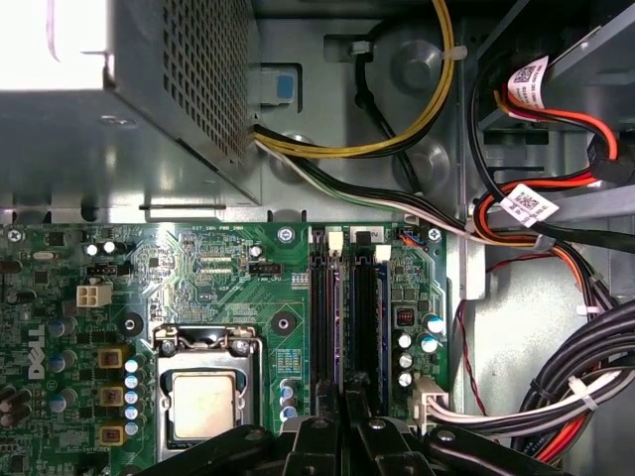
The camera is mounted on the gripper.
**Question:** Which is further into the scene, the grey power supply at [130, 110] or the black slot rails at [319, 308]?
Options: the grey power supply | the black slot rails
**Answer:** the black slot rails

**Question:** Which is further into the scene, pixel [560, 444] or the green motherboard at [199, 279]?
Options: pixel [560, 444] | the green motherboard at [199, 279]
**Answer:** the green motherboard at [199, 279]

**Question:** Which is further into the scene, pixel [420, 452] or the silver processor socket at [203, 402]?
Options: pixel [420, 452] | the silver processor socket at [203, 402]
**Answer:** the silver processor socket at [203, 402]

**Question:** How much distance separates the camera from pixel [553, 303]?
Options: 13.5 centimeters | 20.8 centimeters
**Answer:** 20.8 centimeters

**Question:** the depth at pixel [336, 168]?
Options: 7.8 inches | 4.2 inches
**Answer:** 7.8 inches

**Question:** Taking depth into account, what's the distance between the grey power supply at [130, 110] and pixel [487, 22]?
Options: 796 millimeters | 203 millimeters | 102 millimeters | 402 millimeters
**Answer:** 203 millimeters

